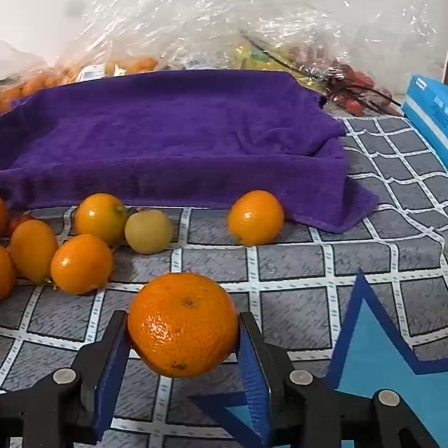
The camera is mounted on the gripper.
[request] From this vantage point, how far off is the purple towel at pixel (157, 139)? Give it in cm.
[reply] 27.4 centimetres, roughly.
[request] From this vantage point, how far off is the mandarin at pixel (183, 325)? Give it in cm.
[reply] 9.7 centimetres, roughly.
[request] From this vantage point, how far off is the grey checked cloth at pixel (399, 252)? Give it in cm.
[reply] 14.4 centimetres, roughly.
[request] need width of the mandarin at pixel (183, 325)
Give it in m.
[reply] The mandarin at pixel (183, 325): about 0.039 metres.
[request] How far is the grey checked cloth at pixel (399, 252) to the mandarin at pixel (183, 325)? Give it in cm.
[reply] I'd say 13.6 centimetres.
